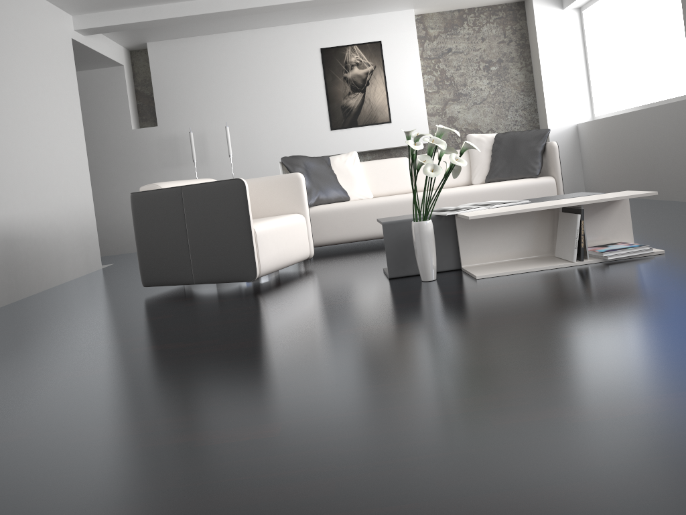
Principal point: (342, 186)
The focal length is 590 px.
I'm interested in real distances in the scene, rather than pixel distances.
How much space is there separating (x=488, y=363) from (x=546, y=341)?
249mm

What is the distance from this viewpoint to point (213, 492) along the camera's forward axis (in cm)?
117

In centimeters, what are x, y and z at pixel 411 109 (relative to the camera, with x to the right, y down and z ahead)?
(83, -94, 717)

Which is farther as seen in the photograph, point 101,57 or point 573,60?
point 573,60

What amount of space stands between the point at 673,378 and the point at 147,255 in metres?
3.09

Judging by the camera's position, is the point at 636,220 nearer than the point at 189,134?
Yes

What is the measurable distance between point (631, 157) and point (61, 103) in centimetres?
552

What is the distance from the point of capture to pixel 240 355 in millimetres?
2111

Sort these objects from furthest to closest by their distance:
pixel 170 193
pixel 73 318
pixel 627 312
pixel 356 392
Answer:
pixel 170 193 > pixel 73 318 > pixel 627 312 > pixel 356 392

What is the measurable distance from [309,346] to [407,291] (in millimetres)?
857

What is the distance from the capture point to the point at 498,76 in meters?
7.45

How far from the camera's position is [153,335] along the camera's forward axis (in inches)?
102

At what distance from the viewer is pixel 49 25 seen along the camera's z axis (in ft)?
17.4

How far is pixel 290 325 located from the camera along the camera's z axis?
247cm

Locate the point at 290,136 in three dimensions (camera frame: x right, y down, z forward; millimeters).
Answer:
(-639, -609, 7165)

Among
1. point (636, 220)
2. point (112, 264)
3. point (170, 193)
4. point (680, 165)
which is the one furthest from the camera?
point (112, 264)

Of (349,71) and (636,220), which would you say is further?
(349,71)

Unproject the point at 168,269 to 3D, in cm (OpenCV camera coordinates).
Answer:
(-109, 52, 368)

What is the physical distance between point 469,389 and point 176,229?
8.27ft

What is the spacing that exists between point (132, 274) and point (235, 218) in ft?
6.41

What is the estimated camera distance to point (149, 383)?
75.5 inches

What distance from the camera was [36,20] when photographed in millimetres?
5072

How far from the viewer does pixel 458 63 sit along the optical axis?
7.45 m
